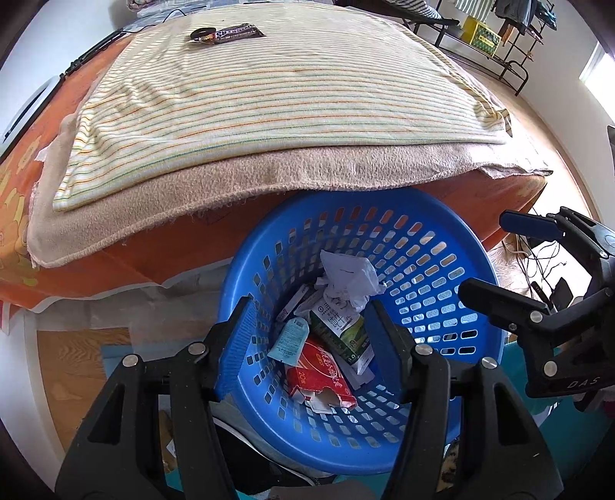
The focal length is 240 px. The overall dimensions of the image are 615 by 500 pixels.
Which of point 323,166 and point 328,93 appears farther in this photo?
point 328,93

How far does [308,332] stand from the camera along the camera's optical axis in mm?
331

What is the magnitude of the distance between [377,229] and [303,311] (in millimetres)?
171

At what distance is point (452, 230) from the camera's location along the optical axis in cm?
20.5

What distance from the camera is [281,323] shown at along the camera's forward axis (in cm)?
34.4

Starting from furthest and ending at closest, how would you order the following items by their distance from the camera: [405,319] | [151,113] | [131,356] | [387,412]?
[405,319] → [387,412] → [151,113] → [131,356]

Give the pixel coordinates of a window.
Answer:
(597, 67)

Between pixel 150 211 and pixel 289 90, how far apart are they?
0.436ft

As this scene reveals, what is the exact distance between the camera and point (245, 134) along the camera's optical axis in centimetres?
13.0

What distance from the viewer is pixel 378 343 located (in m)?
0.09

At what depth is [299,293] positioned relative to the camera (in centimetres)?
35.6

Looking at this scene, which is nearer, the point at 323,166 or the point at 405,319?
the point at 323,166

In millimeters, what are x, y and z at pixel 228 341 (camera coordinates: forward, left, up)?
(80, 30, -37)

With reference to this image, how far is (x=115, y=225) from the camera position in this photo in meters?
0.11

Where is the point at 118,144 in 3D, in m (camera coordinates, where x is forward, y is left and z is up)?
(0.114, 0.131, 0.068)

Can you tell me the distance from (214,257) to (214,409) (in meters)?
0.28

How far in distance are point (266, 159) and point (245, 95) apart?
7.4 cm

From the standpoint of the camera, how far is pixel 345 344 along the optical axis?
327 millimetres
